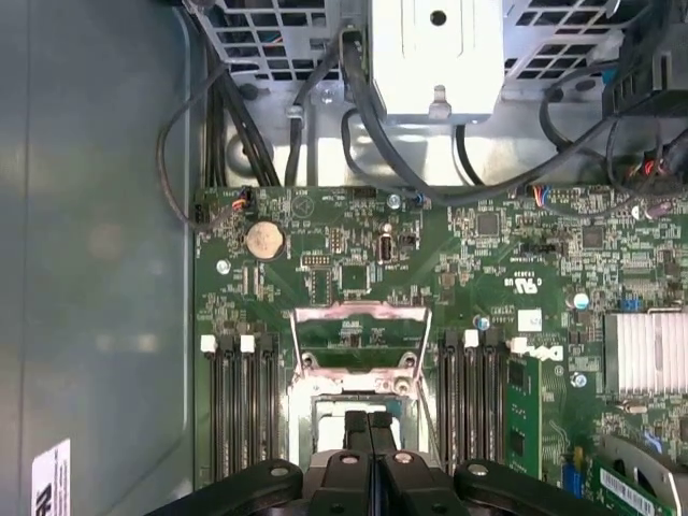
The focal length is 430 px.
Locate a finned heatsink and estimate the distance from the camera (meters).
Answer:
[648,350], 0.221 meters

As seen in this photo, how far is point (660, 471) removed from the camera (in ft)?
0.561

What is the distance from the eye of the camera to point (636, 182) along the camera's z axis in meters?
0.230

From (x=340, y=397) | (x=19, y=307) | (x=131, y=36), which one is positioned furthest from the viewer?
(x=340, y=397)

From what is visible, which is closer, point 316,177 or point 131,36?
point 131,36

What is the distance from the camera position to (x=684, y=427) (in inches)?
9.07

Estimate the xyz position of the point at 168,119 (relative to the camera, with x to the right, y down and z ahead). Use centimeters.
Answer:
(-8.5, -7.0, 20.7)

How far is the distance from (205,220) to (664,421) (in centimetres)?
27.5

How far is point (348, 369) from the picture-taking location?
0.226 meters

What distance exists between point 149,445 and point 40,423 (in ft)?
0.256

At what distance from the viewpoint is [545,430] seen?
23.1cm

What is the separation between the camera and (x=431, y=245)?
0.772 ft

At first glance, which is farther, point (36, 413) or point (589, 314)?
point (589, 314)

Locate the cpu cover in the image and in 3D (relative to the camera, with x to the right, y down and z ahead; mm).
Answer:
[361,338], at (11, 41, 234)

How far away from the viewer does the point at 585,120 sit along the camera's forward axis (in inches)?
9.88

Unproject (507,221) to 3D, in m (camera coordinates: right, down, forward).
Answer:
(0.092, -0.023, 0.235)

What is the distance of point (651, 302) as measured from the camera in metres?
0.232

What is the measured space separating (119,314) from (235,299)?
0.264 ft

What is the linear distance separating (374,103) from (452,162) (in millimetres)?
100
